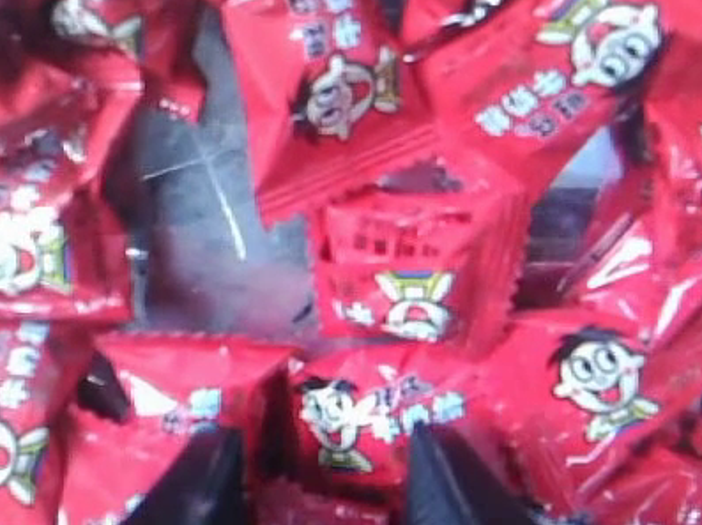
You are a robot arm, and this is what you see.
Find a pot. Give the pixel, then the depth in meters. This photo doesn't show any pot.
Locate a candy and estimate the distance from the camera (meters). (358, 416), 0.132 meters
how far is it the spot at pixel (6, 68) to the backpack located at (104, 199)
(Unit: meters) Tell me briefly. I don't see a backpack.
